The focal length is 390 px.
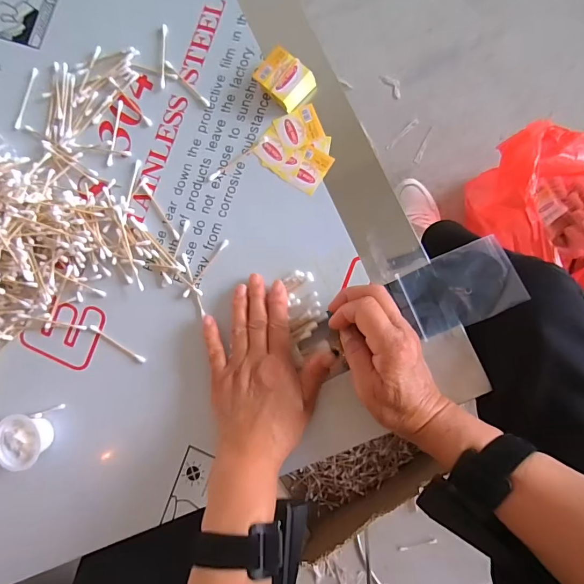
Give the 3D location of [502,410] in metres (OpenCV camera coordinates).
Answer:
(0.181, 0.102, 0.334)

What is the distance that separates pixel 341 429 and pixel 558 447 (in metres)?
0.173

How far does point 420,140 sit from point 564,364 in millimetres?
649

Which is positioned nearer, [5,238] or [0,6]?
[5,238]

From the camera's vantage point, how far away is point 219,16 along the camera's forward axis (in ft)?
1.369

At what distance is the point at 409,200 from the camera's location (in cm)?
76.1

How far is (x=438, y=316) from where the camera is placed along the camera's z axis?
0.353 meters

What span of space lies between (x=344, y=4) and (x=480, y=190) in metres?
0.536

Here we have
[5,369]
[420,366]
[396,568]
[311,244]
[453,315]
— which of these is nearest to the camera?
[420,366]

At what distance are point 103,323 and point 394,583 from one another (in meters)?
0.751

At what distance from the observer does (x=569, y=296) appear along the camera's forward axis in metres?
0.329

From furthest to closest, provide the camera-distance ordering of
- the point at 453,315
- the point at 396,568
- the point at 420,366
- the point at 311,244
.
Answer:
the point at 396,568 > the point at 311,244 > the point at 453,315 > the point at 420,366

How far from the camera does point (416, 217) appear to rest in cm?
74.1

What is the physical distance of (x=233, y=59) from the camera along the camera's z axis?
1.349 ft

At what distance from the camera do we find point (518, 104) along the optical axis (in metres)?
0.806

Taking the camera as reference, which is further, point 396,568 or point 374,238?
point 396,568

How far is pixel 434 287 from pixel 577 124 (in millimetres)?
700

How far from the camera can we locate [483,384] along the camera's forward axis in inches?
13.58

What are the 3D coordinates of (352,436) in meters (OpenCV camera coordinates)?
(0.058, 0.137, 0.367)

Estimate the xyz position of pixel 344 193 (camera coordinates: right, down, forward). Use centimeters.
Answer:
(5.2, -9.7, 38.1)

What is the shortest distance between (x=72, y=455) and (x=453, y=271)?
1.410ft

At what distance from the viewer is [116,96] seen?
1.405ft
